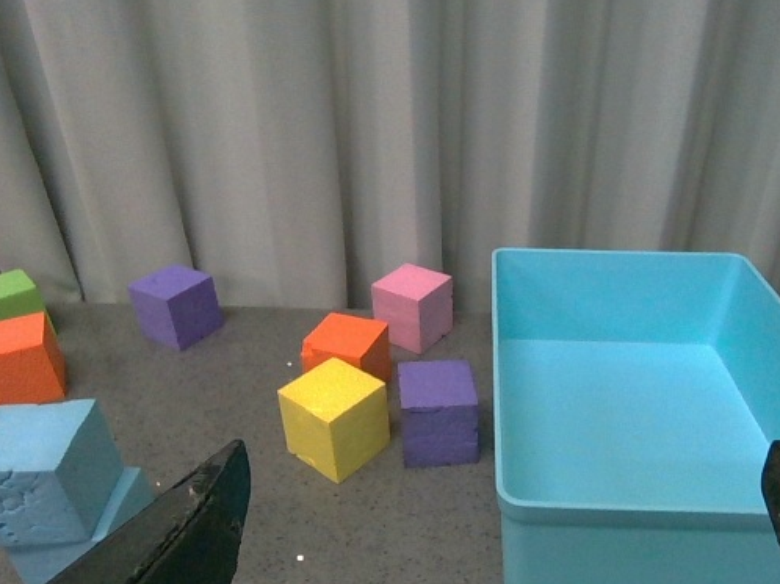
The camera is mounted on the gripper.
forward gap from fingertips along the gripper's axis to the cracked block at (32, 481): 16 centimetres
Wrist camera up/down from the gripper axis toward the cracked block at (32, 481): Down
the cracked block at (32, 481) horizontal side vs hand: Left
